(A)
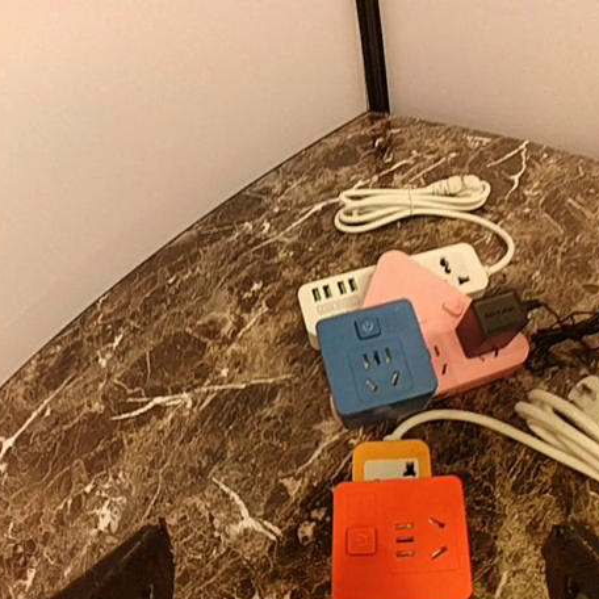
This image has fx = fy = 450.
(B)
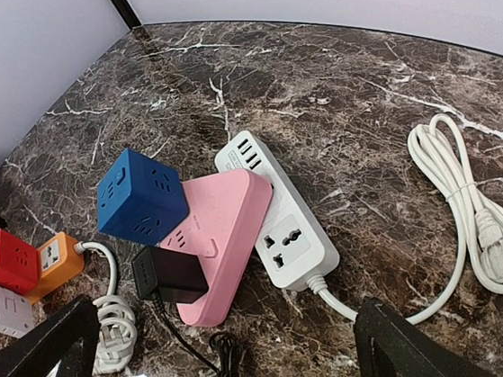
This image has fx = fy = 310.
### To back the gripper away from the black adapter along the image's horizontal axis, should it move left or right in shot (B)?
right

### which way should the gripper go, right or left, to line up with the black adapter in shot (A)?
right

